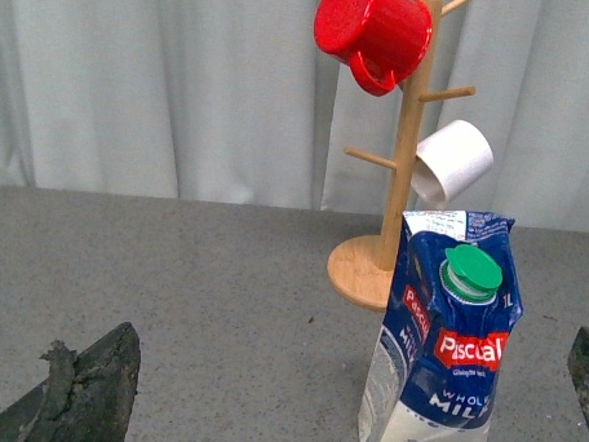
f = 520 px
> If this camera image were flipped horizontally twice, which side of the red mug would the green cap at column 472, row 273 be on: left or right?
right
> If a robot misplaced the red mug onto the green cap at column 472, row 273's location, which direction in the image fixes it, left or right?
left
> Which thirds line could the milk carton at column 454, row 308 reach without crossing the centre of the frame: left or right?
right
> Measuring the cup's sideways offset from the gripper along the camera's left-to-right axis, is it positive or negative?
positive
> Using screen coordinates where y increases downward, is the dy needed to move a cursor from the cup to the red mug negative or positive?
negative
> Suppose a depth sensor read the green cap at column 472, row 273 as exactly as far away as the cup, and the reading for the cup was accurate. Was the reading for the green cap at column 472, row 273 too low or too high?
too high
